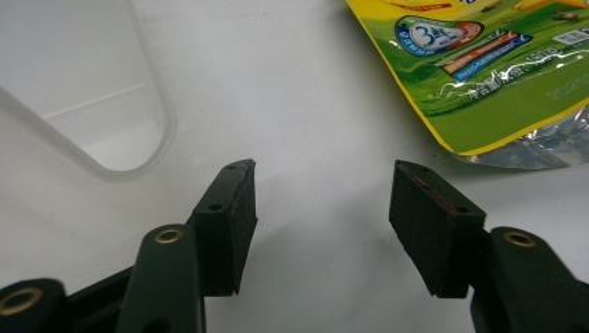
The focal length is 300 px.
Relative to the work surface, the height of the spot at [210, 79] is 0 mm.
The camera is 109 mm above the work surface.
